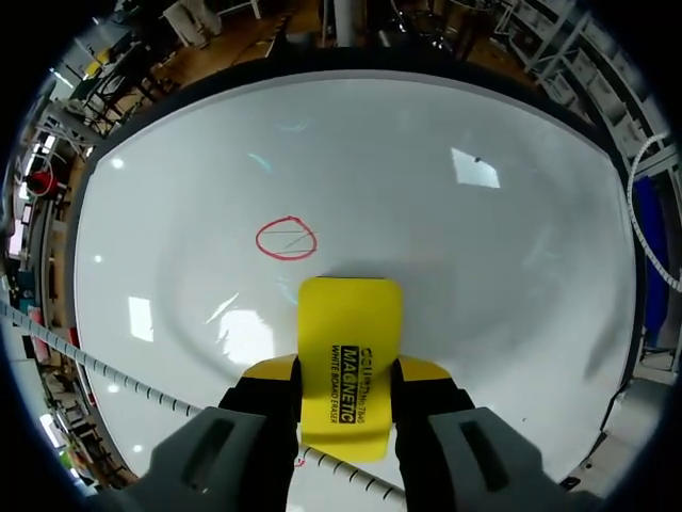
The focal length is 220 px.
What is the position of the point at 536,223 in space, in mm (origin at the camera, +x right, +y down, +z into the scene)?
(148, -30, 127)

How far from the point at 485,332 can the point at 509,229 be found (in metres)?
0.07

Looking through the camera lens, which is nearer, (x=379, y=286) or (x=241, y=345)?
(x=379, y=286)

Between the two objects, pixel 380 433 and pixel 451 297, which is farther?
pixel 451 297

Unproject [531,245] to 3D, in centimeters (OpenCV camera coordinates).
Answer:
(13.8, -1.2, 12.6)

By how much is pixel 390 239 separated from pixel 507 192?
102 mm

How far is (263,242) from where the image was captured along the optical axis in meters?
0.13

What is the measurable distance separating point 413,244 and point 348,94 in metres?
0.13

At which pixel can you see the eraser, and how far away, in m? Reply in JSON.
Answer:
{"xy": [351, 357], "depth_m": 0.092}

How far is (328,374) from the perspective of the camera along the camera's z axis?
92mm

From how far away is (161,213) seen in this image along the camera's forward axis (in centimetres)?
13.8

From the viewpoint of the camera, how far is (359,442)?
0.09m

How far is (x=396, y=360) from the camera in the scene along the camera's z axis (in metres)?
0.09

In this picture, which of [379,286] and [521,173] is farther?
[521,173]

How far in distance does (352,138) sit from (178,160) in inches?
6.02

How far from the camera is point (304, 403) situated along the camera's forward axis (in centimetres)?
9.0

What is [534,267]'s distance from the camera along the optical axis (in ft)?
0.41

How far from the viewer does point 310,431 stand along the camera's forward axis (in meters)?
0.09
